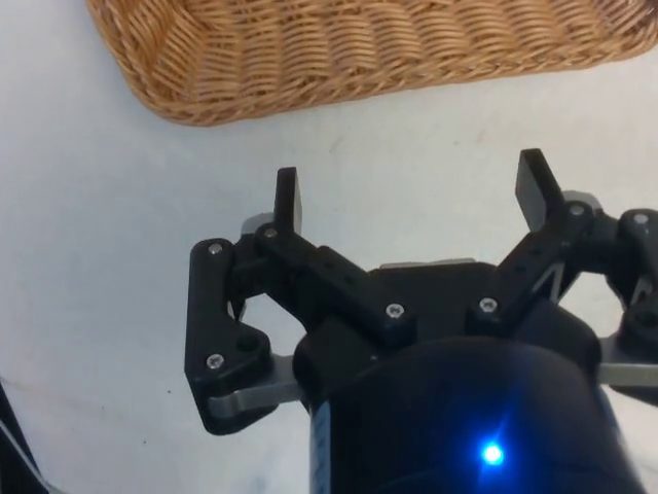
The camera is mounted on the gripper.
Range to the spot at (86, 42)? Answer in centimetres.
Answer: 39.0 cm, roughly.
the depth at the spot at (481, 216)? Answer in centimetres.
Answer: The camera is 46.7 cm from the spot at (481, 216).
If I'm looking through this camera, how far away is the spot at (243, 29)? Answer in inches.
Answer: Somewhere near 14.4 in.
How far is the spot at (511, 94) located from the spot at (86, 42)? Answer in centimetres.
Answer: approx 27.0 cm
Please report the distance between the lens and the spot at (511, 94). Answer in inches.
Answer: I'd estimate 16.1 in.
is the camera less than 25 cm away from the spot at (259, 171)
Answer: No.
